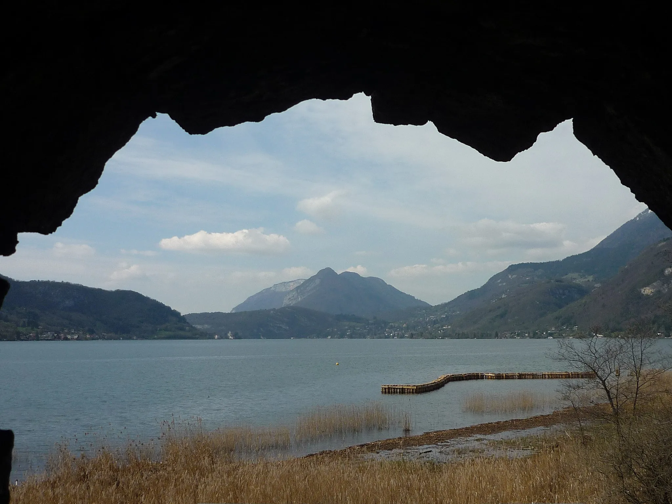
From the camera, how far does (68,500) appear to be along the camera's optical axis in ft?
41.6

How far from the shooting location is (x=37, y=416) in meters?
43.3

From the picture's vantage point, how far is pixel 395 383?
64.1 meters

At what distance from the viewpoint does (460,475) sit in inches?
580

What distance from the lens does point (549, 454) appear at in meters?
17.6

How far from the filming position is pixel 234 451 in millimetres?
25453

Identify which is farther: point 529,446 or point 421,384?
point 421,384

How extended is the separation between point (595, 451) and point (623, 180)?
8398 mm

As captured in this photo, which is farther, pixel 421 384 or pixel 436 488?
pixel 421 384

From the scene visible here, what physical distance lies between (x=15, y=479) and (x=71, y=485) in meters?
9.03

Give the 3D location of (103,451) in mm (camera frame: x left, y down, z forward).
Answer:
(8700, 7458, 18391)

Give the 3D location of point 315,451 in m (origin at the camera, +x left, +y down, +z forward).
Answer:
(1.08, 10.65, 26.25)

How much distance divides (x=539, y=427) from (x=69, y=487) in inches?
1039

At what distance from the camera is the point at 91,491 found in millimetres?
13617

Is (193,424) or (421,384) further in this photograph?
(421,384)

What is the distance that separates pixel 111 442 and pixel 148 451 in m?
9.80

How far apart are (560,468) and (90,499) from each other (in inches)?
531

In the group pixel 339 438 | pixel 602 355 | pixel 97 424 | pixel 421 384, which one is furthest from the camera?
pixel 421 384

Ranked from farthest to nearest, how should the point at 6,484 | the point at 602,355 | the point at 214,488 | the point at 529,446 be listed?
the point at 529,446 → the point at 602,355 → the point at 214,488 → the point at 6,484

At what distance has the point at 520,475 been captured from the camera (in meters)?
14.3

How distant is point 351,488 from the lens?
13641mm

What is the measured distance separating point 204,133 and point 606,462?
35.3 feet

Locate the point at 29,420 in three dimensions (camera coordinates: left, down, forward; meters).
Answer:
(25.88, 14.21, 41.47)
